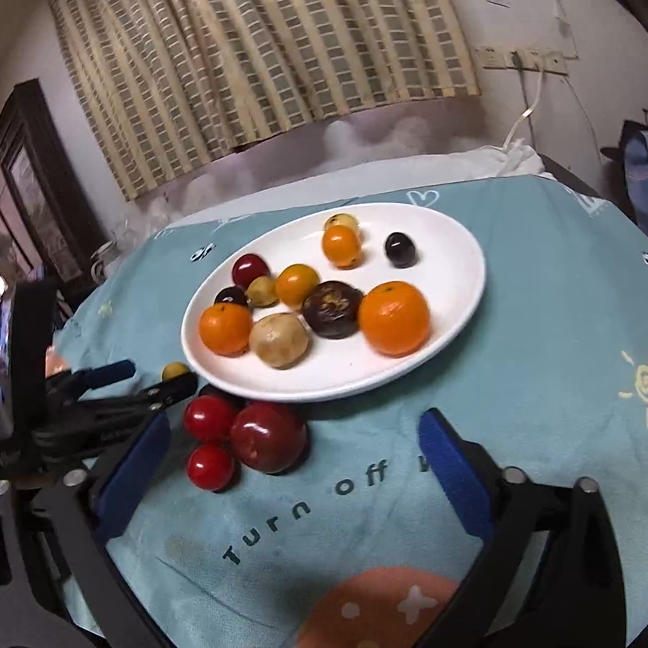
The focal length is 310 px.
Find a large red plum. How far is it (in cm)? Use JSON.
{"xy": [267, 437], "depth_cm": 14.8}
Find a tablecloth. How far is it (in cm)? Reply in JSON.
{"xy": [548, 399], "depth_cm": 11.8}
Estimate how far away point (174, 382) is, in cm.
20.3
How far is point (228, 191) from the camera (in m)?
1.13
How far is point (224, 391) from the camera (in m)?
0.18
